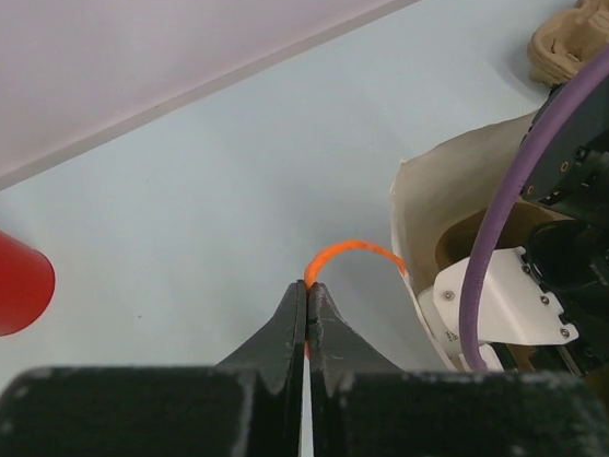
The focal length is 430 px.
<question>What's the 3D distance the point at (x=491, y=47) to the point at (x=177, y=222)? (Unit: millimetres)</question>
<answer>about 509 mm</answer>
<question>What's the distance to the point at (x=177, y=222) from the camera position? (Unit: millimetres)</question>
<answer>about 522 mm</answer>
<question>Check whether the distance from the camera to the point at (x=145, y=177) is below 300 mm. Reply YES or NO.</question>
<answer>NO</answer>
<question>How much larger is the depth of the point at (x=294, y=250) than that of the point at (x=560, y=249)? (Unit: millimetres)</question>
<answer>about 259 mm</answer>
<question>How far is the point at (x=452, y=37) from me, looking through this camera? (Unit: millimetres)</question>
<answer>about 631 mm</answer>
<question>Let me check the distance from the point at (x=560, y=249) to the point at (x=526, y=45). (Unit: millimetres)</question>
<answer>about 502 mm</answer>
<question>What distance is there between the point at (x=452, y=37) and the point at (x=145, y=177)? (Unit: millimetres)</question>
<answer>about 480 mm</answer>
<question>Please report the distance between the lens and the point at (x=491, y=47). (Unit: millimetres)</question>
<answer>about 622 mm</answer>
